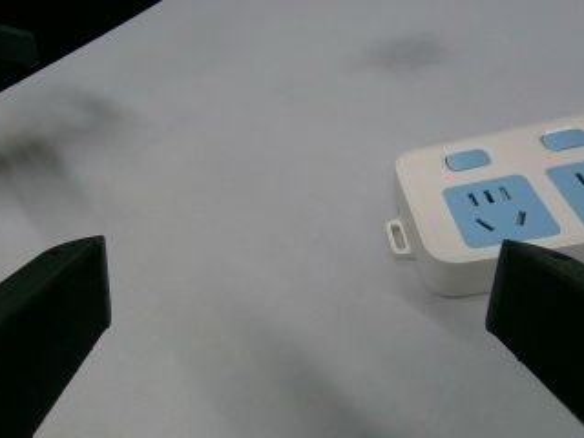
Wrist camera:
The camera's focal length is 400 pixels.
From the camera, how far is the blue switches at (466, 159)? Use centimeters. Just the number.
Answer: 19.2
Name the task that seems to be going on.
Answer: Possibly reaching for a power strip
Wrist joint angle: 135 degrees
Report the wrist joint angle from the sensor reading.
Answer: The wrist joint angle is 135 degrees.
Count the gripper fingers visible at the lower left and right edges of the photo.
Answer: Two gripper fingers
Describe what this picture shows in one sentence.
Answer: A white power strip with blue sockets and switches lies on a pale grey surface, partly out of frame on the right, with dark gripper fingers at the lower edges.
